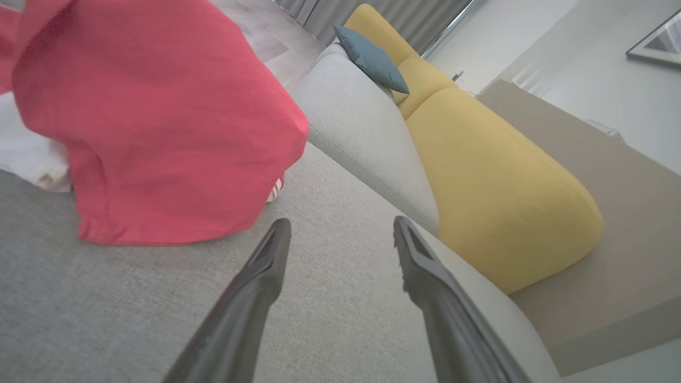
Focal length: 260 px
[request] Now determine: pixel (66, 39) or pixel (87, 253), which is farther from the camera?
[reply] pixel (87, 253)
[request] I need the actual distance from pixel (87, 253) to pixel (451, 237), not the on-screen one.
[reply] roughly 31.8 inches
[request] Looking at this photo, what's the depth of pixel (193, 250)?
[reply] 7.7 inches, roughly.
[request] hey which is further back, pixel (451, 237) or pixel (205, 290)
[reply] The more distant is pixel (451, 237).
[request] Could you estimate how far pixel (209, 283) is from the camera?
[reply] That's 7.5 inches.
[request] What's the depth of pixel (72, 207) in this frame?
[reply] Pixel (72, 207) sits about 6.4 inches away.
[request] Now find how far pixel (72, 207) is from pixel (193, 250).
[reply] Just about 3.1 inches.
